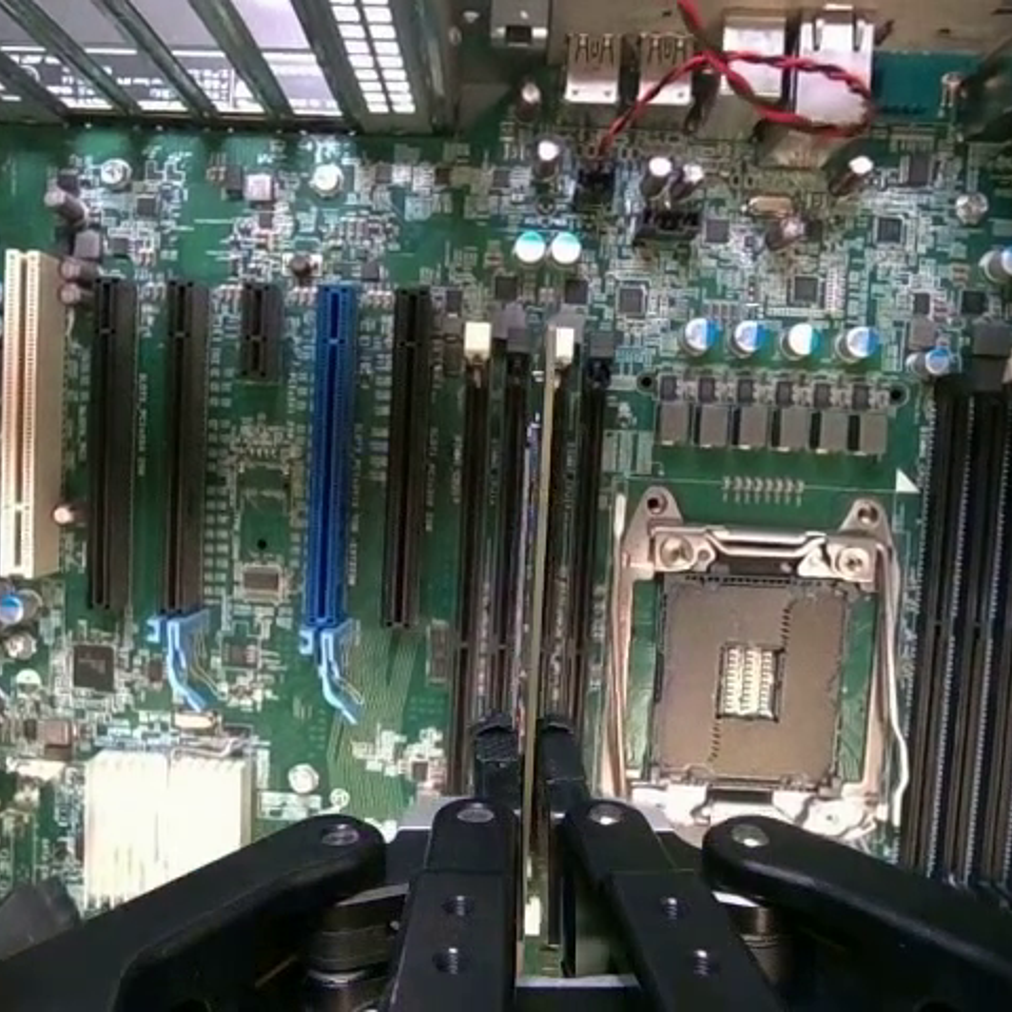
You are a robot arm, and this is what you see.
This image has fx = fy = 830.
### Determine whether the empty processor socket @ (753, 665) is wider than 0.03 metres. Write 1 for yes and 0 for no.
1

### For this image, determine the depth of the empty processor socket @ (753, 665). Use meters.
around 0.225 metres

